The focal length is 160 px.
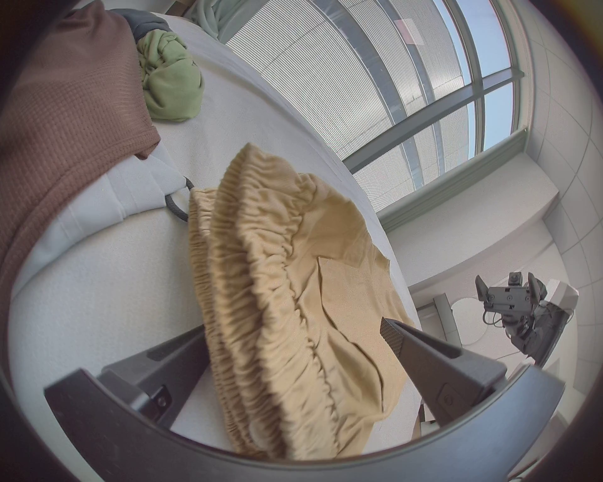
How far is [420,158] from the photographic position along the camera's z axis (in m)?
1.268

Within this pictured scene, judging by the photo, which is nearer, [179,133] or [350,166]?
[179,133]

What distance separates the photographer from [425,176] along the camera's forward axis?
4.726 ft

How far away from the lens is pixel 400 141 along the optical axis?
1101 mm

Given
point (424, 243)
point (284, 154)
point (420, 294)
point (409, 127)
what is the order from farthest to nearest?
1. point (420, 294)
2. point (424, 243)
3. point (409, 127)
4. point (284, 154)

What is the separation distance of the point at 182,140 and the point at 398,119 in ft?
5.331

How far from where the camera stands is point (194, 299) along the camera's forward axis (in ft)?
0.223

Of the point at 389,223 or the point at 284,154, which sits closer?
the point at 284,154

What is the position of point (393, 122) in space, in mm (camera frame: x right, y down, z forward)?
(783, -1003, 1070)

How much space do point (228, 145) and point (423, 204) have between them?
7.171ft

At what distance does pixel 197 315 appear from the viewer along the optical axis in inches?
2.57

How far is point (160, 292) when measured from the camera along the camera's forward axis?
56 mm

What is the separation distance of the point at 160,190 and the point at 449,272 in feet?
8.070

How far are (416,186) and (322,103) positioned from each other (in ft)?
4.453

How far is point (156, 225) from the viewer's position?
6.6cm

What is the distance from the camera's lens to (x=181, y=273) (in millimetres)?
69

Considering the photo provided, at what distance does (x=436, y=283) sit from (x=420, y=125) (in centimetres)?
202.2

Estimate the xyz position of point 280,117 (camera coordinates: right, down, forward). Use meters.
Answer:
(-0.051, -0.308, 0.342)

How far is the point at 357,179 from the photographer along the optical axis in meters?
1.458

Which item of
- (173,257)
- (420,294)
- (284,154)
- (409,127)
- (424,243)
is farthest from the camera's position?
(420,294)

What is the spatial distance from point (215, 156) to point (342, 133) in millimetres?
1362

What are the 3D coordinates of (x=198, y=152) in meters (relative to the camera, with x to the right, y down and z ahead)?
(-0.082, -0.071, 0.107)
